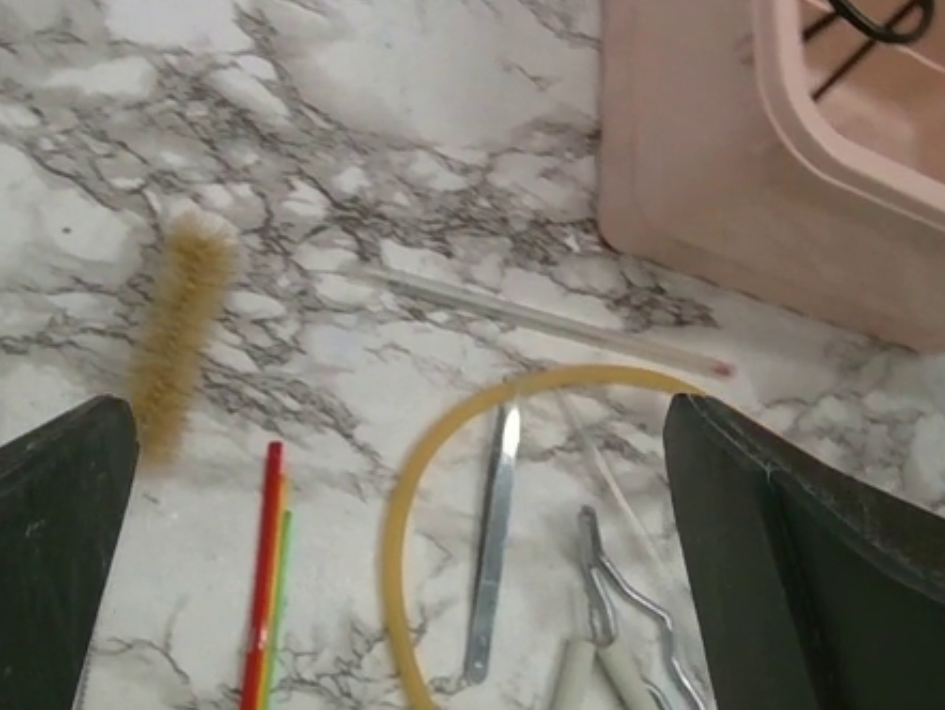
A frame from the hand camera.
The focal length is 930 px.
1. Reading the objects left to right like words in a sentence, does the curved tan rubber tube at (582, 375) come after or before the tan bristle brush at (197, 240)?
After.
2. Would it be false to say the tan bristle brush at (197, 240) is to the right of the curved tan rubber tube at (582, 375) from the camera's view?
Yes.
